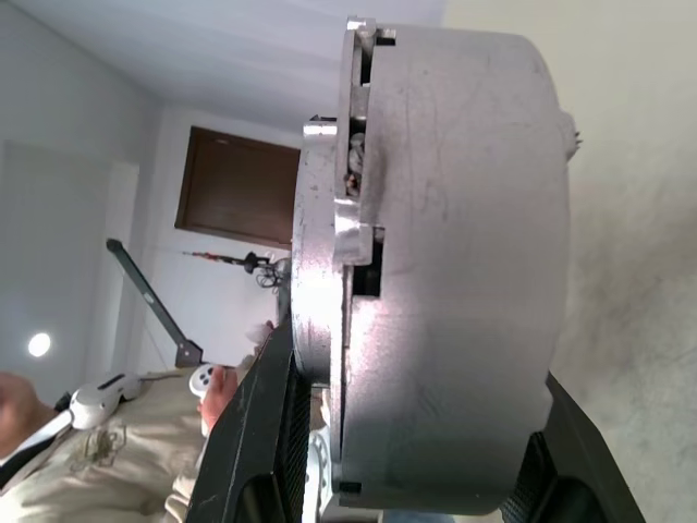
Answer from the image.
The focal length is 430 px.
Say the depth of the surface at (248,433). (Unit: cm) Just the number. 6.3
Okay, how far behind the surface at (355,132) does the surface at (39,469) sit, in cm? Just the number. 69.6
Less than 12 centimetres between the lens and the surface at (398,486)? Write 1 for yes and 0 for no. 1
Tell me the distance between the surface at (248,433) and the surface at (398,486). (Unit: cm) Just the number. 2.4
Of the surface at (32,460) and the surface at (490,148), which lies nearer to the camera? surface at (490,148)
For this image, is the surface at (402,400) less than 8 centimetres away from the camera? Write 1 for yes and 0 for no. 1
The surface at (402,400) is how far from the surface at (39,469), in cm? Just the number. 96.8
